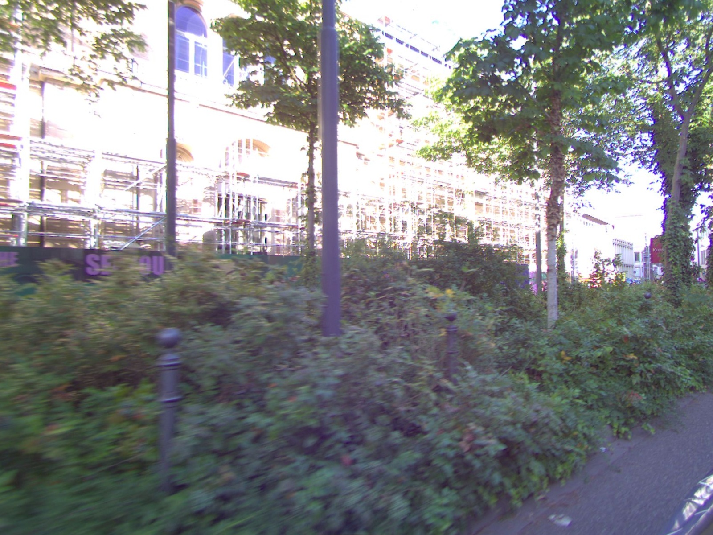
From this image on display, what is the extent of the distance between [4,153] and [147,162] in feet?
15.5

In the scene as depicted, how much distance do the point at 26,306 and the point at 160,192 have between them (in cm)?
1545

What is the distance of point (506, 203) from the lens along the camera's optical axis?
41.0 metres

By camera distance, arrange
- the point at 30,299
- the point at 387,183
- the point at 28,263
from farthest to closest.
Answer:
the point at 387,183 > the point at 28,263 > the point at 30,299

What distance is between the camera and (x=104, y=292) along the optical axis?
327 centimetres

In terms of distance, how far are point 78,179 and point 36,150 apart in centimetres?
215

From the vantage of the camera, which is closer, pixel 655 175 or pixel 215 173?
pixel 655 175

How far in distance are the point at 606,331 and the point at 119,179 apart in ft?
59.8

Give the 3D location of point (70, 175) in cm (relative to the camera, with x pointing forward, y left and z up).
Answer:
(1772, 1147, 355)

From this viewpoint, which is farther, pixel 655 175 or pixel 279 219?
pixel 279 219

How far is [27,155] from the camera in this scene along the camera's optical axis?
558 inches

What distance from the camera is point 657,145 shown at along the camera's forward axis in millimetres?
11005

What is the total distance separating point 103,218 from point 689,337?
17309 millimetres

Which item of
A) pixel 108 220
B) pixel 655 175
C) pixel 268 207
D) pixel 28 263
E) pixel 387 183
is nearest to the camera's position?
pixel 28 263

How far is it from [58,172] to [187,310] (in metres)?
17.6

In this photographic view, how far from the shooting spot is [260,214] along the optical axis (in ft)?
77.9

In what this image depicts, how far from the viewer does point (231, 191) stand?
18.8 metres

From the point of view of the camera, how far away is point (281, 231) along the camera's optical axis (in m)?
21.1

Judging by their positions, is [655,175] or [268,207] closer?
[655,175]

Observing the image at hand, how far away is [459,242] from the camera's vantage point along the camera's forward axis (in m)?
7.20

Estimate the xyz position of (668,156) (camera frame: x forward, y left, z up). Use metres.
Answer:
(12.92, -9.16, 3.14)

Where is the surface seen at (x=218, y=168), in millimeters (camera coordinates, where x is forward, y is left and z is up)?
(18863, 5876, 4052)

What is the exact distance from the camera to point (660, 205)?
1313 cm
